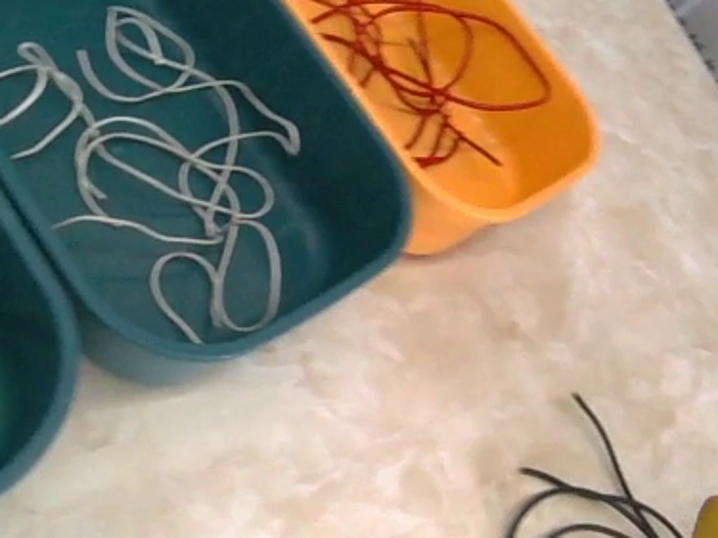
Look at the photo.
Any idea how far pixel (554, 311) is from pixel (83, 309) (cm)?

I'd say 29.4 cm.

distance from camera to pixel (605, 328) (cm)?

It's about 46.9 cm away.

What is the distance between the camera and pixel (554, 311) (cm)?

Somewhere near 45.3 cm.

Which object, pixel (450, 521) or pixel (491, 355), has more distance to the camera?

The farther one is pixel (491, 355).

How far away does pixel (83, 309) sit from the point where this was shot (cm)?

It's 24.4 cm away.

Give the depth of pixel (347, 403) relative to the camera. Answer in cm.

35.2 cm, roughly.

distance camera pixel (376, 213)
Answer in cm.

Roughly 34.7 cm.

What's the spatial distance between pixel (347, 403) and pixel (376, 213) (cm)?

Looks like 8.9 cm.

